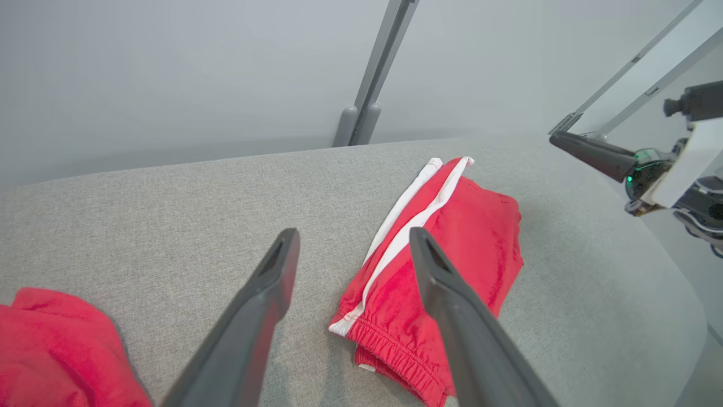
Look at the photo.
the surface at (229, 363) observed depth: 6.2 cm
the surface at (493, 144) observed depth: 52.7 cm
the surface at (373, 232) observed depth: 31.9 cm
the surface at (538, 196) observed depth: 46.5 cm
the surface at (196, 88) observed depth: 47.3 cm
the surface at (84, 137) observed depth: 45.5 cm
